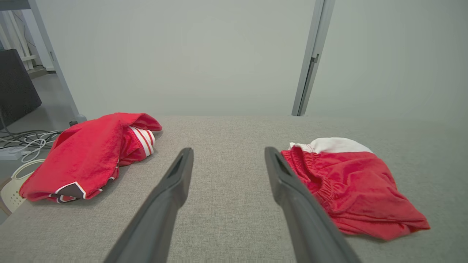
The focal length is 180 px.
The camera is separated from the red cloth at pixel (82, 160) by 26.2 centimetres.
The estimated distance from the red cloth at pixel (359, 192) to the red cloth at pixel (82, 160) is 38.7 centimetres.
